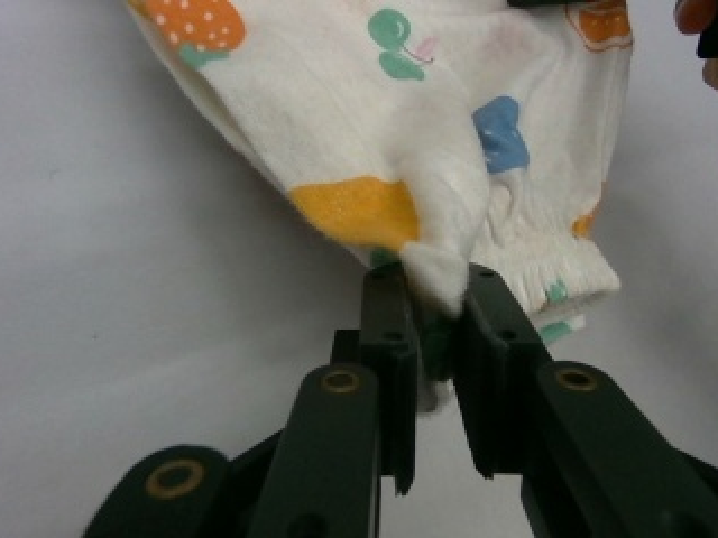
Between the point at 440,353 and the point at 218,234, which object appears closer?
the point at 440,353

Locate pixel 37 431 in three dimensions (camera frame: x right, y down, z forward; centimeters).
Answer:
(-6.5, 3.3, 10.2)

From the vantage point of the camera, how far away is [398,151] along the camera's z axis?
0.349 feet

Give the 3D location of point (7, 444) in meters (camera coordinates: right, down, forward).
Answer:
(-0.069, 0.035, 0.100)

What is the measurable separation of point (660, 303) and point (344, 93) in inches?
8.21

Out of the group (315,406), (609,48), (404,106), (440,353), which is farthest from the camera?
(609,48)

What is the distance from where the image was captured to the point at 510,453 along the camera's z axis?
77 mm

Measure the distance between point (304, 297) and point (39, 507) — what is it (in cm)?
7.4

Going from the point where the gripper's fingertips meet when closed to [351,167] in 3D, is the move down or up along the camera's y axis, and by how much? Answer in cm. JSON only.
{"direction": "up", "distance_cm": 2.8}

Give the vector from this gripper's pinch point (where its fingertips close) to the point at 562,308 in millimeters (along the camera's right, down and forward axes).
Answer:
(37, 3, 13)

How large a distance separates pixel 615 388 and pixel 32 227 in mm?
121

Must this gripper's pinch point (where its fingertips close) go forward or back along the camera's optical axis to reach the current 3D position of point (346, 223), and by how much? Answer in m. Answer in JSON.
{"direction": "back", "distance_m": 0.020}

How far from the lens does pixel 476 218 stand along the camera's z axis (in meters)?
0.095

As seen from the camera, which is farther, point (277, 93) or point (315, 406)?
point (277, 93)

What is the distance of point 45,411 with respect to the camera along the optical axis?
0.341 ft

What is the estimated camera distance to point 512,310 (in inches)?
3.33

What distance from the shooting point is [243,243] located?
136 millimetres

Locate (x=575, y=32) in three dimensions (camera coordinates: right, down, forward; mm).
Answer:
(69, -75, 150)

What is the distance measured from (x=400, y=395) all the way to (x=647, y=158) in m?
0.270

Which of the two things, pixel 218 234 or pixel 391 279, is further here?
pixel 218 234

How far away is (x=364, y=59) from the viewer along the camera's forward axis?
126 millimetres

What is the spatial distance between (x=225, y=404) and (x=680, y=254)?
260 millimetres

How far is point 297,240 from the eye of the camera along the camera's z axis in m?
0.144

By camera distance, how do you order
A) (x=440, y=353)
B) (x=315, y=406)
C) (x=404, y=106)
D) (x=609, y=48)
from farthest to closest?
(x=609, y=48) > (x=404, y=106) > (x=440, y=353) > (x=315, y=406)

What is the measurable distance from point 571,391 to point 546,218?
72mm

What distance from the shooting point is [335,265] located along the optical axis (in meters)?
0.147

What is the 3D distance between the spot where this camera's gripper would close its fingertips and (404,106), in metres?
0.049
